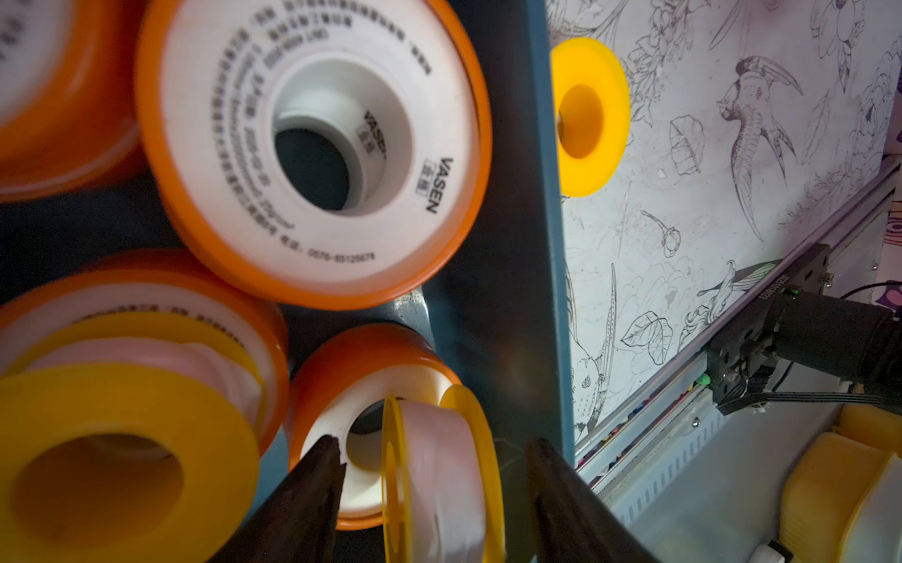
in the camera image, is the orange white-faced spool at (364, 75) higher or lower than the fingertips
The orange white-faced spool at (364, 75) is higher in the camera image.
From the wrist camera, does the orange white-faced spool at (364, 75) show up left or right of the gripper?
That's left.
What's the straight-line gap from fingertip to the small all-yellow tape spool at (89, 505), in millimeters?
84 millimeters.
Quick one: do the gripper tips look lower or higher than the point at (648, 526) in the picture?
The gripper tips are higher in the picture.
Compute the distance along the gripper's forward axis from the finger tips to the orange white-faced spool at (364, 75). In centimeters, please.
I'd say 2.0 centimeters.
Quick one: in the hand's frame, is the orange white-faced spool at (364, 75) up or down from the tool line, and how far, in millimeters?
Go 94 millimeters up.
